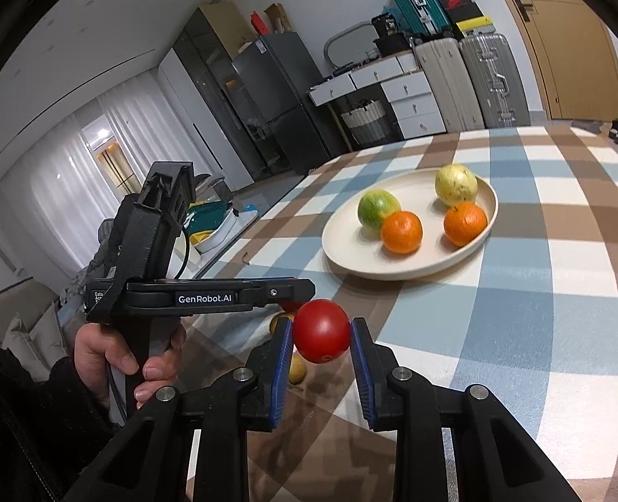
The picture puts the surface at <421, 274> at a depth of 0.6 ft.
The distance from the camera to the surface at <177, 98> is 9.2 ft.
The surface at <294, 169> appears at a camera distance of 8.6 ft.
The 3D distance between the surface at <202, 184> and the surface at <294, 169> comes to 4.4 ft.
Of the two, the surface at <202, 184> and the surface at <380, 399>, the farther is the surface at <202, 184>.
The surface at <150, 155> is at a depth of 9.5 ft.
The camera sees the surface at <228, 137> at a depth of 9.6 ft.
